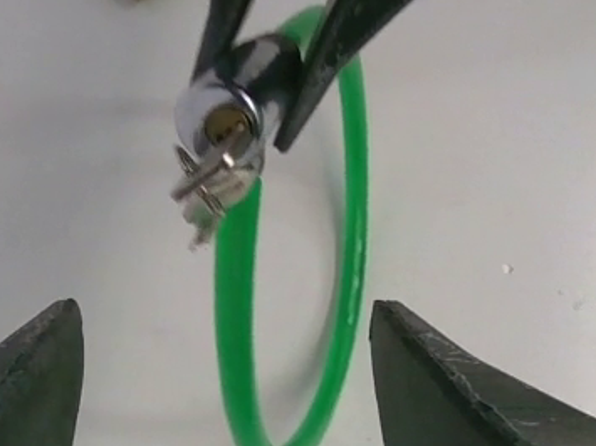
I need the actual distance from the spot at 42,59 to the spot at 536,22, not the on-screen one. Measure in cm.
30.9 cm
Give me the range from the camera to the spot at 336,374. Measure in cm.
38.5 cm
what is distance of the spot at 291,269 to the camera
Measure in cm.
41.1 cm
What is the depth value of the spot at 501,14 in cm?
44.2 cm
What's the camera's distance to the spot at 301,344 in cm?
39.8 cm
Depth of the spot at 536,22 from the viewer in cm?
43.8 cm
